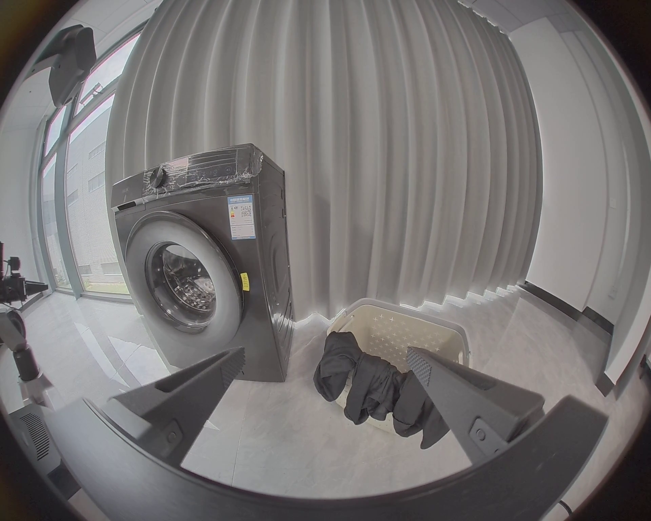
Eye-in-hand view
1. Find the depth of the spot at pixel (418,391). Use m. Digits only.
0.279
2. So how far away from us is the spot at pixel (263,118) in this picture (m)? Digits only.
0.697
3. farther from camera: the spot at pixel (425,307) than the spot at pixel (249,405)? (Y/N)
Y
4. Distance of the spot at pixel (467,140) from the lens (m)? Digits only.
0.756
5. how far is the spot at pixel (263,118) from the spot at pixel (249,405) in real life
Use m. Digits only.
1.262
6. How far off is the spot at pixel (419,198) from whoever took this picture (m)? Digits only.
0.896
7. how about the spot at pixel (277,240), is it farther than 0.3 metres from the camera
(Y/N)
Y
